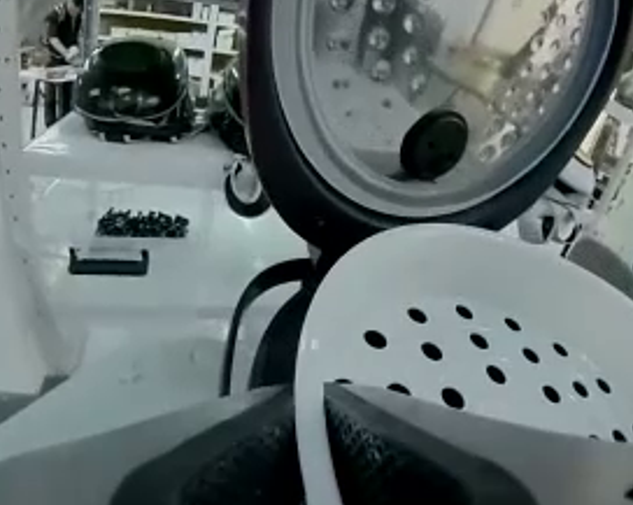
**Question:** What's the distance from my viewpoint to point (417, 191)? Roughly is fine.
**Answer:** 219 mm.

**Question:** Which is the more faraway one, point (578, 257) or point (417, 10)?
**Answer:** Point (578, 257).

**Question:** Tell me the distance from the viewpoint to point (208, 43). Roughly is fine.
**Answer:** 4863 mm.

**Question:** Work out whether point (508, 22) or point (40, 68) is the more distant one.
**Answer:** Point (40, 68).

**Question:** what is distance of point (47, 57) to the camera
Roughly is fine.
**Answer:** 2905 mm.

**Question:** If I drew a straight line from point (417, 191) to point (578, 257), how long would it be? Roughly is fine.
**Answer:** 978 mm.

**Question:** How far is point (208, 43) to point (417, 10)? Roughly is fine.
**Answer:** 5969 mm.

